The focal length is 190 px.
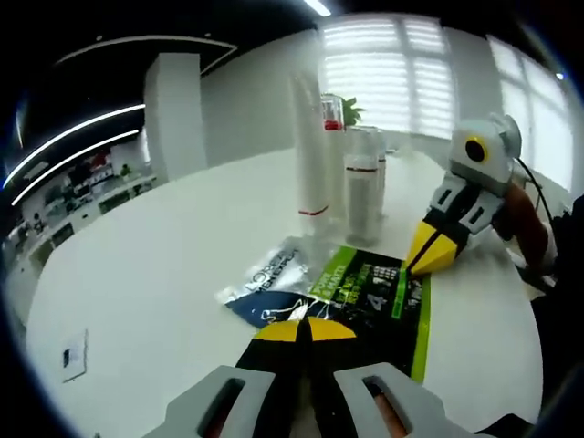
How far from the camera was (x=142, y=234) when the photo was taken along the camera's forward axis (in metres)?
0.272

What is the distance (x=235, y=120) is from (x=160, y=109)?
1359 mm

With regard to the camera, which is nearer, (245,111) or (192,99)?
(192,99)

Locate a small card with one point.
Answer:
[73,354]

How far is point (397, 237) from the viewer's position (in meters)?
0.211

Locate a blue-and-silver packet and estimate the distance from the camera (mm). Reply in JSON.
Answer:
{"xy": [269, 287], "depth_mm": 153}

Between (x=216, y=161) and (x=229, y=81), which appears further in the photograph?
(x=216, y=161)

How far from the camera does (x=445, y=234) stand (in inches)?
5.47

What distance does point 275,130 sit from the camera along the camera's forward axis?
8.212 feet

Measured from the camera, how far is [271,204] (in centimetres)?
33.5

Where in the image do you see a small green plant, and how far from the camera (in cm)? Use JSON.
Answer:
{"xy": [351, 110], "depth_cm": 82.3}

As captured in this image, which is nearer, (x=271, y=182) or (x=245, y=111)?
(x=271, y=182)

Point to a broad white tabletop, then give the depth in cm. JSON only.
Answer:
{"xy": [164, 274], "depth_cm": 17.6}

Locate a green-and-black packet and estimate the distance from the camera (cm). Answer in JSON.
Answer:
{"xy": [379, 297], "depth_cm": 13.1}

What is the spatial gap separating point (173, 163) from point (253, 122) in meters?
1.345

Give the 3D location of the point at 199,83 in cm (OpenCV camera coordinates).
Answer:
(-145.7, -211.2, 187.0)

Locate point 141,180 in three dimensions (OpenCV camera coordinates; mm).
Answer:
(-1932, -616, 1693)

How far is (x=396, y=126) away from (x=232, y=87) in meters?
2.619

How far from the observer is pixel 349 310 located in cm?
12.5

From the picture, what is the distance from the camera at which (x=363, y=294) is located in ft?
0.449

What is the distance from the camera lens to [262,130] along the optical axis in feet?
8.481

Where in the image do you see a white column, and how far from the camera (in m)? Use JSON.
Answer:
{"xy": [173, 119], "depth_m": 1.793}

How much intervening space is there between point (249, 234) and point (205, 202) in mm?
217
